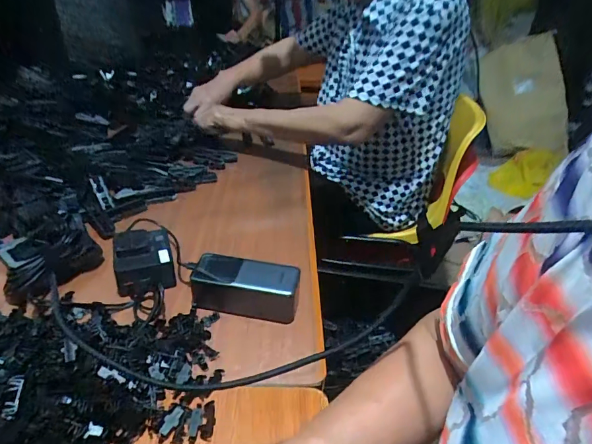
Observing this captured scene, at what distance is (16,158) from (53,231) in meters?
0.336

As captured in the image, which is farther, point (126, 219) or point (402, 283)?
point (402, 283)

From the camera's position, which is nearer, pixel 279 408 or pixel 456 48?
pixel 279 408

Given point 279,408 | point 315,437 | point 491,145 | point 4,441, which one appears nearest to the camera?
point 315,437

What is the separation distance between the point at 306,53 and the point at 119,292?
35.34 inches

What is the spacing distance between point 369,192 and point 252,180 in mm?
298

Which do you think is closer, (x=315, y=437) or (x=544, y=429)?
(x=544, y=429)

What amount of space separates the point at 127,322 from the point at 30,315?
11.6 centimetres

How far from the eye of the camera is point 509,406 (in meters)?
0.216

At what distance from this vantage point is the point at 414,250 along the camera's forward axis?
101.0cm

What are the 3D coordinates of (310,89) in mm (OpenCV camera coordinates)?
(60, -537, 1610)

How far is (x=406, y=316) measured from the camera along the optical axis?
1065 millimetres

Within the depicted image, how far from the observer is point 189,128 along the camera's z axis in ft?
2.872

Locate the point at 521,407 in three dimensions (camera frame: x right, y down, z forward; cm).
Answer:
(11.8, 9.8, 20.8)

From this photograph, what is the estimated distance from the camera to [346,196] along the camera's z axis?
0.938 metres

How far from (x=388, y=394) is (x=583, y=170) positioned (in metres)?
0.212

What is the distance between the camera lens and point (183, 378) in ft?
1.333

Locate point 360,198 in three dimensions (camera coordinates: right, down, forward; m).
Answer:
(0.152, -0.055, 0.936)

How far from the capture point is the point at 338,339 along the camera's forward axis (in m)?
1.052

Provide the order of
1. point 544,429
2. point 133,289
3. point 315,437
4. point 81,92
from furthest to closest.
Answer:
point 81,92, point 133,289, point 315,437, point 544,429

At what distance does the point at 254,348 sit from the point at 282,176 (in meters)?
0.436

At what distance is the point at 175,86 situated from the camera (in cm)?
113.7

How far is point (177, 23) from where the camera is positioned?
1361 millimetres
